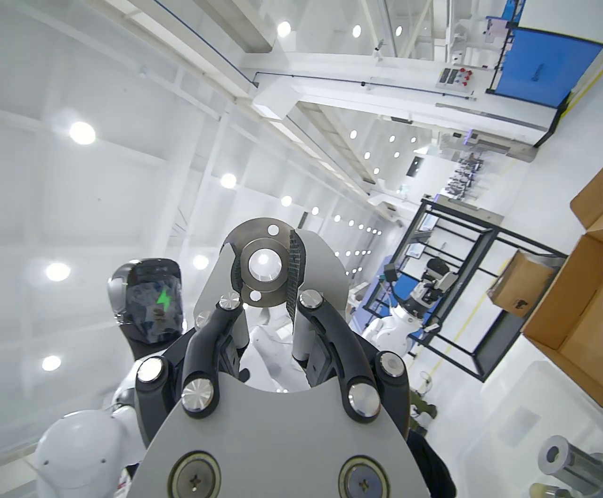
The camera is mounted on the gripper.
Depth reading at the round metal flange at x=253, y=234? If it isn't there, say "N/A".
0.13 m or so.
